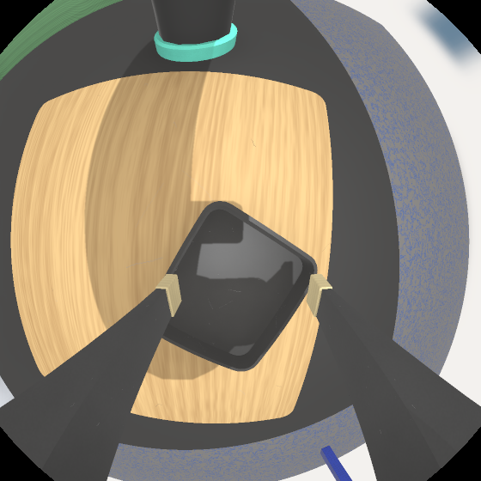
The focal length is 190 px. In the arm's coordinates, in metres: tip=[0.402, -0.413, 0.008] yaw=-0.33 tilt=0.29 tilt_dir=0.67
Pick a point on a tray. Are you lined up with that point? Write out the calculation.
Tray: pixel (235, 288)
Going straight down, the gripper lands at: (236, 277)
Error right in the image ≈ -0.002 m
Error up in the image ≈ -0.008 m
Image right, in the arm's axes = (cos(yaw), sin(yaw)) = (cos(-0.33), sin(-0.33)) = (0.946, -0.324)
Image up, in the arm's axes = (-sin(yaw), cos(yaw)) = (0.324, 0.946)
Move = error right × image right + error up × image up = -0.002 × (0.946, -0.324) + (-0.008) × (0.324, 0.946) = (-0.004, -0.007) m
New position = tip + move = (0.402, -0.413) + (-0.004, -0.007) = (0.398, -0.420) m
Length of the move = √((-0.004)² + (-0.007)²) = 0.008 m
Lined up (within 0.02 m)? 0.008 < 0.02, so yes
